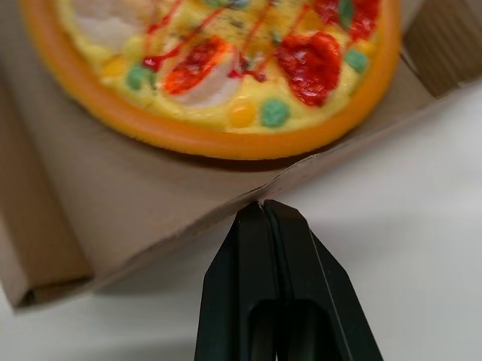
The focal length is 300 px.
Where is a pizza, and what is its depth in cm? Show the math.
Pixel: (268, 68)
Edges: (88, 68), (371, 68)
Apparent size = 371 - 88 = 283 px
Actual size ≈ 12.0 cm
Distance = focal length × actual size / apparent size = 300 × 12.0 / 283 = 12.7 cm
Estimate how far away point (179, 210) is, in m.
0.124
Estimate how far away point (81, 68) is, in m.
0.115
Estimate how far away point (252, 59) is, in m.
0.121
